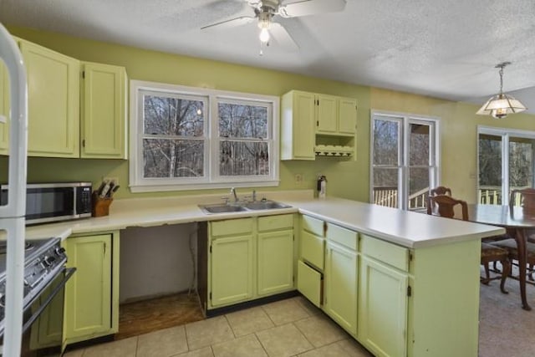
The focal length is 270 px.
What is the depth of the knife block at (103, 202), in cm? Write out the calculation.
Edge pixels: (95, 191), (95, 217)
Real size: about 21.2 cm
Apparent size = 217 - 191 = 26 px
Distance from the camera = focal length * real size / apparent size = 270 * 21.2 / 26 = 220.2 cm
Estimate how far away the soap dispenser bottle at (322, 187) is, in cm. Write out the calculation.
Edge pixels: (322, 174), (320, 197)
Real size: about 28.8 cm
Apparent size = sqrt((322 - 320)^2 + (197 - 174)^2) = 23 px
Distance from the camera = focal length * real size / apparent size = 270 * 28.8 / 23 = 338.1 cm
